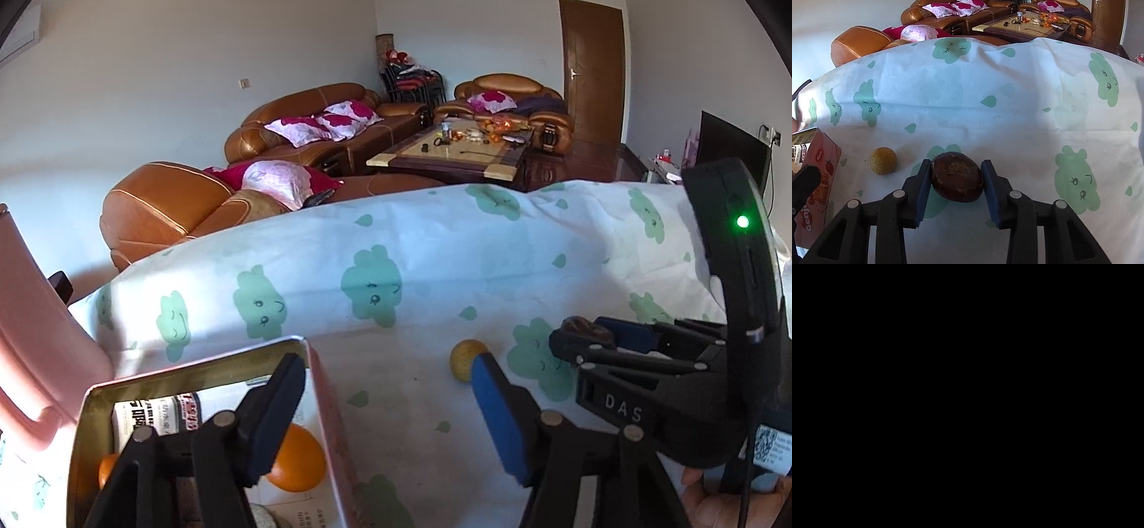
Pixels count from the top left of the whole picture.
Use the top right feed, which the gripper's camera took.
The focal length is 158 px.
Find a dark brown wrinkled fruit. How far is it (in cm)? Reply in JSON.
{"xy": [957, 179], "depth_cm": 10.0}
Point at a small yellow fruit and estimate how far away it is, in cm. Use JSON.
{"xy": [883, 160], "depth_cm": 12.8}
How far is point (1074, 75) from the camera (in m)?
0.116
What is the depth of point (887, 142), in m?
0.165
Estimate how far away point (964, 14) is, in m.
1.903
